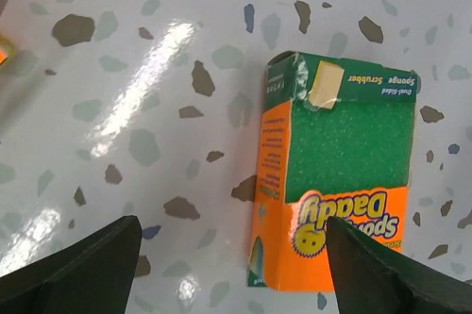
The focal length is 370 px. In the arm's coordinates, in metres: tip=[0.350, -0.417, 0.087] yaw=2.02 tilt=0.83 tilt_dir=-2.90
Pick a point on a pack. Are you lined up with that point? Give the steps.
Pack: at (341, 178)
Going straight down, the gripper lands at: (210, 200)
Offset right in the image ~ 0.059 m
Offset up in the image ~ 0.016 m
Image right, in the arm's axes = (cos(yaw), sin(yaw)) = (cos(2.02), sin(2.02)) = (-0.434, 0.901)
Image up, in the arm's axes = (-sin(yaw), cos(yaw)) = (-0.901, -0.434)
Move = offset right * image right + offset up * image up = 0.059 * (-0.434, 0.901) + 0.016 * (-0.901, -0.434) = (-0.040, 0.046) m
New position = tip + move = (0.350, -0.417) + (-0.040, 0.046) = (0.310, -0.371) m
Length of the move = sqrt((-0.040)**2 + 0.046**2) = 0.061 m
Lined up (within 0.02 m)? 0.061 >= 0.02, so no
